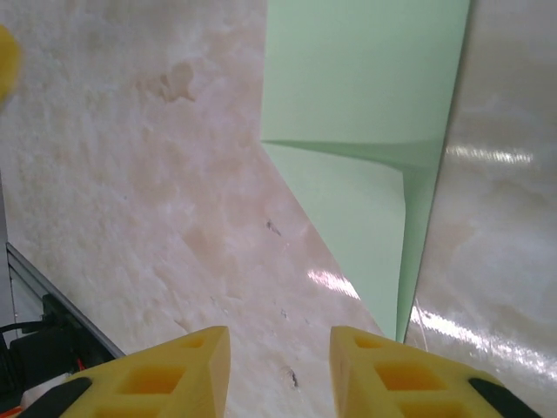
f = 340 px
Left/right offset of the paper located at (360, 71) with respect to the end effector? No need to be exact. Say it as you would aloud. right by four centimetres
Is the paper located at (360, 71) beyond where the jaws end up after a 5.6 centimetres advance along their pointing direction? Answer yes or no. yes
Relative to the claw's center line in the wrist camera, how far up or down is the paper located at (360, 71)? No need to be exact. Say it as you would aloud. up by six centimetres
